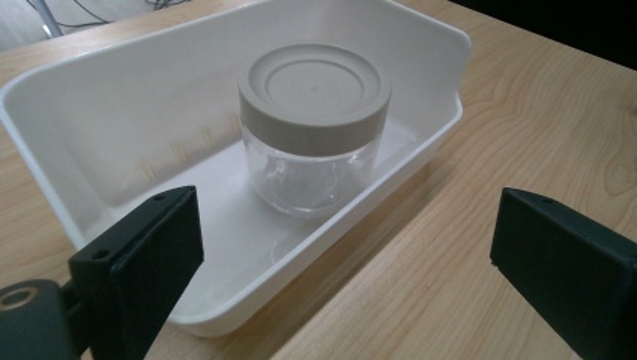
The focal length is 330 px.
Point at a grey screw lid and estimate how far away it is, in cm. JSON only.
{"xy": [314, 86], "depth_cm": 17.1}
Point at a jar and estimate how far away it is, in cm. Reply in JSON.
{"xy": [313, 170], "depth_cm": 16.3}
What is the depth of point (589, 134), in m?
0.295
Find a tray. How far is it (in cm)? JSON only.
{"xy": [96, 90], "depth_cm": 17.8}
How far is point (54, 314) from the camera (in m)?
0.053
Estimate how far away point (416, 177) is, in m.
0.250
